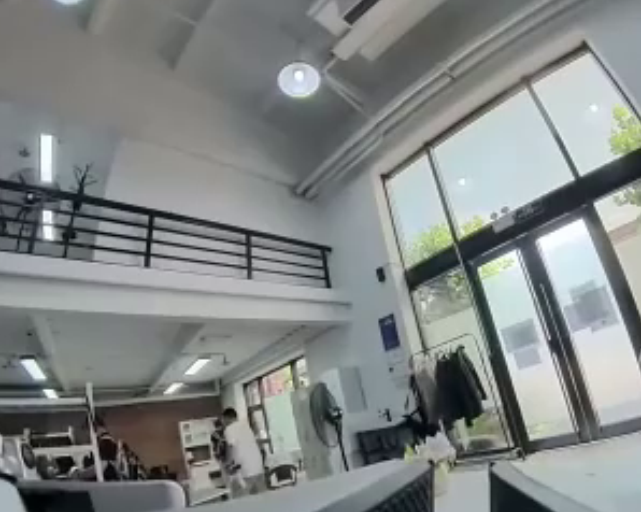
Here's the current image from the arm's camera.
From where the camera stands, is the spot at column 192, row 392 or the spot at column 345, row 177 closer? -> The spot at column 345, row 177
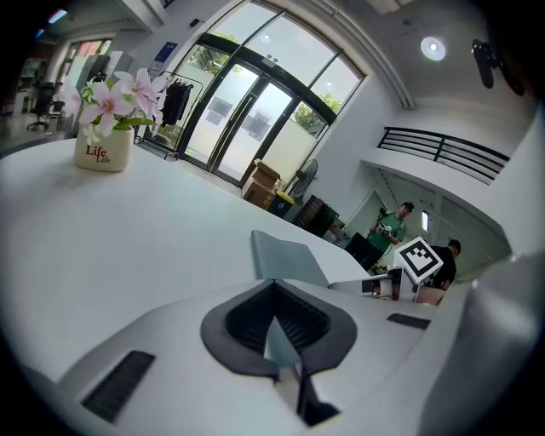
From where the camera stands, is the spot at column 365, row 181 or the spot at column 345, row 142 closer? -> The spot at column 345, row 142
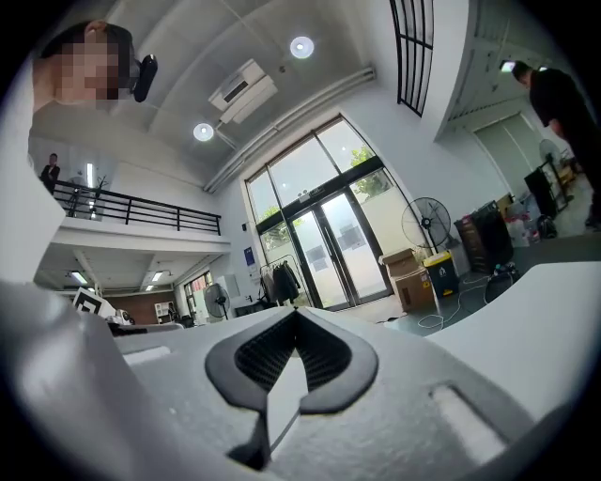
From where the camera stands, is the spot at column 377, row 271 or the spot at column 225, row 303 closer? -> The spot at column 377, row 271
